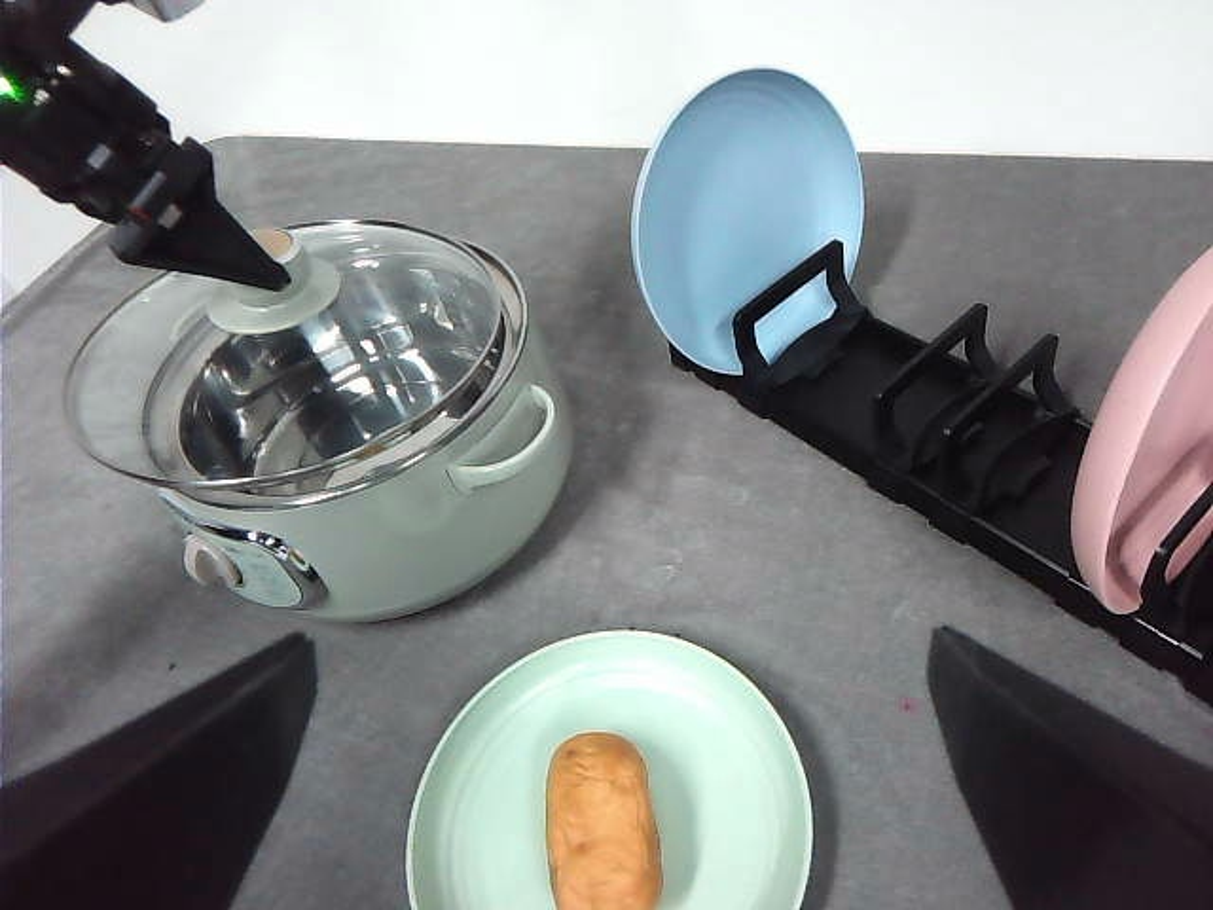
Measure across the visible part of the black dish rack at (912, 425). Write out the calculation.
Actual span ≈ 12.8 cm
Edges: (940, 528), (1057, 345)
Span in the image = √((1057 - 940)² + (528 - 345)²) = 217 px
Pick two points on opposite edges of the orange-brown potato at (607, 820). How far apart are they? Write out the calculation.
Actual span ≈ 5.0 cm
Edges: (546, 820), (654, 820)
Span in the image = 654 - 546 = 108 px
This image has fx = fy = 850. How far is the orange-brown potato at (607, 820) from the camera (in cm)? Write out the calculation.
Distance = focal length × actual span / span in the image = 850 × 5.0 / 108 = 39.4 cm
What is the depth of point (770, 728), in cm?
44.3
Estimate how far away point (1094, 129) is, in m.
0.726
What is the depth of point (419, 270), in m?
0.580
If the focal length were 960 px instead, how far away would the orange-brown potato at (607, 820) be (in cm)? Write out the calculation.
Distance = focal length × actual span / span in the image = 960 × 5.0 / 108 = 44.4 cm
